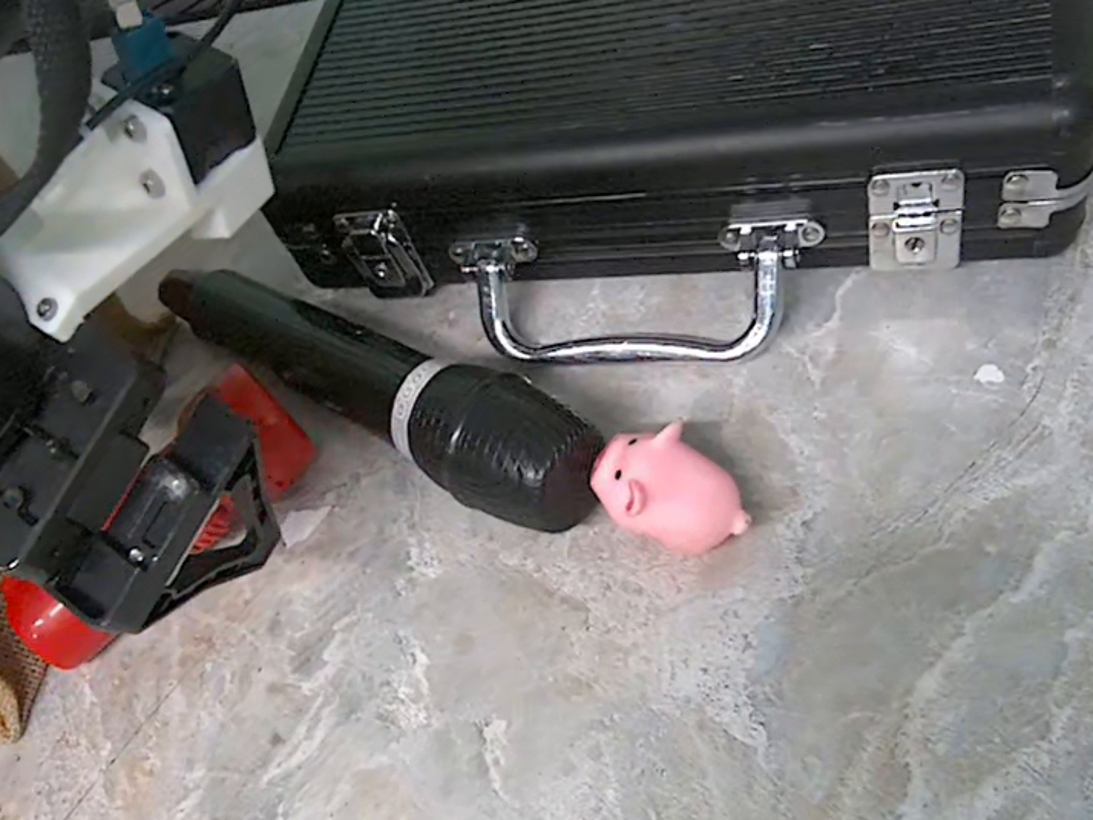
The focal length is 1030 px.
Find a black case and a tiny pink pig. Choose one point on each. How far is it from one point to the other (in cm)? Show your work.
Black case: at (679, 20), depth ~ 37.5 cm
Tiny pink pig: at (669, 492), depth ~ 32.0 cm
Offset across the image ~ 16.1 cm
Depth offset = 37.5 - 32.0 = 5.5 cm
Total distance = sqrt(offset across the image**2 + depth offset**2) = sqrt(16.1**2 + 5.5**2) = 17.0 cm
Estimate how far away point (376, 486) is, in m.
0.391
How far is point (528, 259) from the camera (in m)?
0.396
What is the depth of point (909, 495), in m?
0.325
